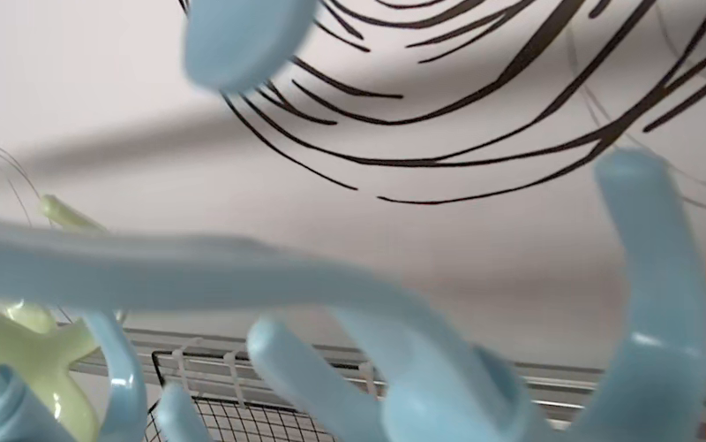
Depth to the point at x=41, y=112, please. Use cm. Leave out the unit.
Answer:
46.9
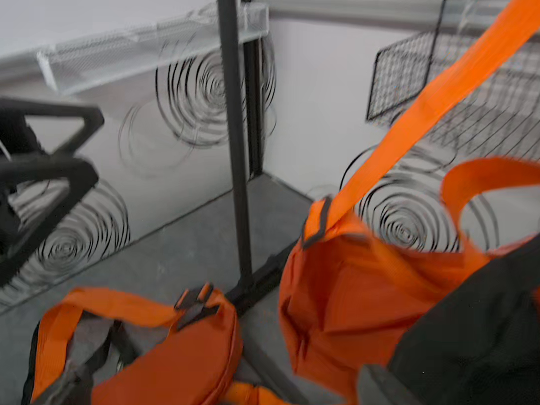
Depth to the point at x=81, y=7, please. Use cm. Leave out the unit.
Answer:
53.2
